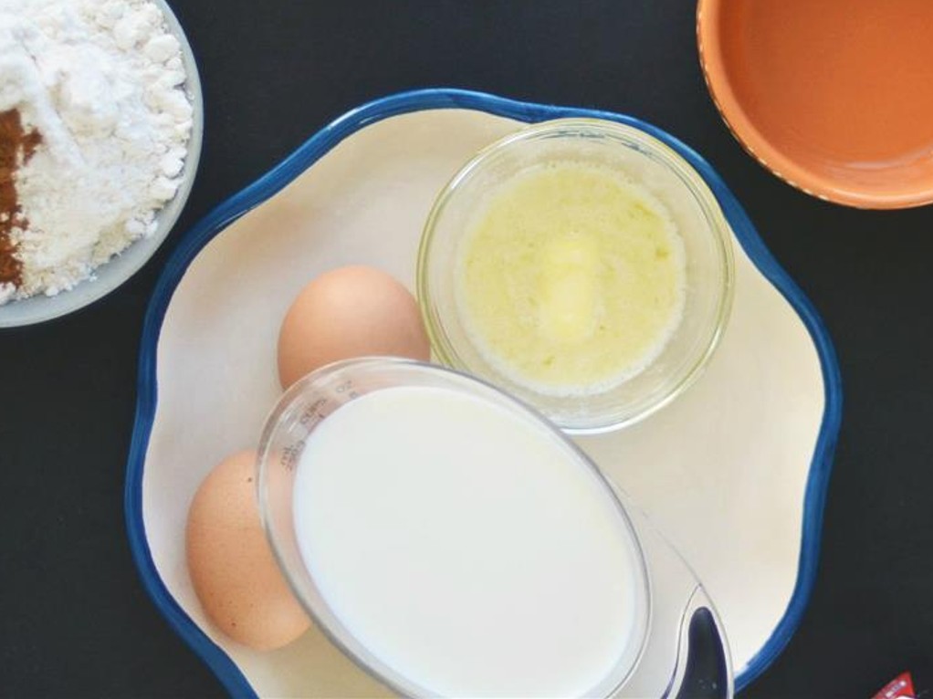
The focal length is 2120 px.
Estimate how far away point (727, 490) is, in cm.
62.1
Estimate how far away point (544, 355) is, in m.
0.614
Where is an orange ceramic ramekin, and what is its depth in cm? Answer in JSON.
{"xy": [882, 23], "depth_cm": 63.3}
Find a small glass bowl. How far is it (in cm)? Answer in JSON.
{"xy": [648, 177], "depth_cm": 61.8}
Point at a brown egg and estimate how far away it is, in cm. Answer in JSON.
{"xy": [239, 561], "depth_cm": 58.0}
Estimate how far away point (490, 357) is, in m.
0.610
